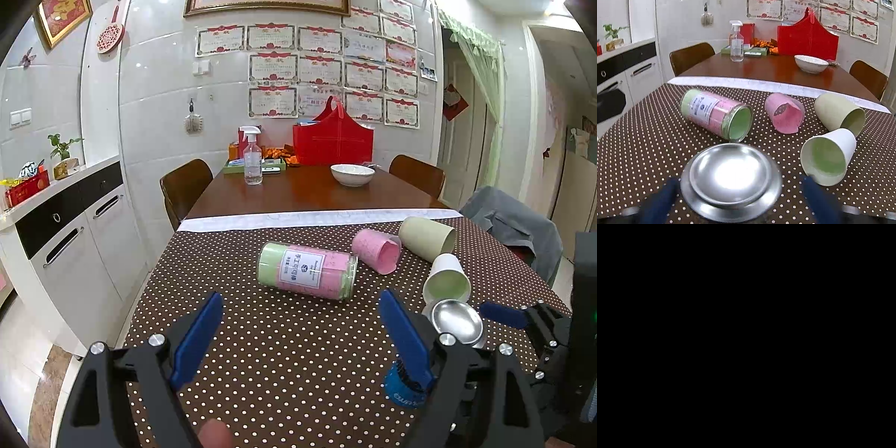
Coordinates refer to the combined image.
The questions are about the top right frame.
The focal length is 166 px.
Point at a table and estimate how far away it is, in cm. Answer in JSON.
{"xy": [605, 154], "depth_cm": 24.9}
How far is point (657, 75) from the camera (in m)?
1.370
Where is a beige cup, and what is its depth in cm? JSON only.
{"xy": [839, 113], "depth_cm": 25.8}
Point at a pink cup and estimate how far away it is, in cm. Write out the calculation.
Pixel: (783, 113)
Edge pixels: (775, 129), (791, 97)
Span in the image = sqrt((791 - 775)^2 + (129 - 97)^2) = 36 px
Actual span ≈ 6.6 cm
Depth = focal length * actual span / span in the image = 166 * 6.6 / 36 = 30.4 cm
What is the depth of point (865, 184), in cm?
20.2
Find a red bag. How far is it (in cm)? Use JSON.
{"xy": [807, 38], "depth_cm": 86.9}
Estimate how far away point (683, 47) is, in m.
1.253
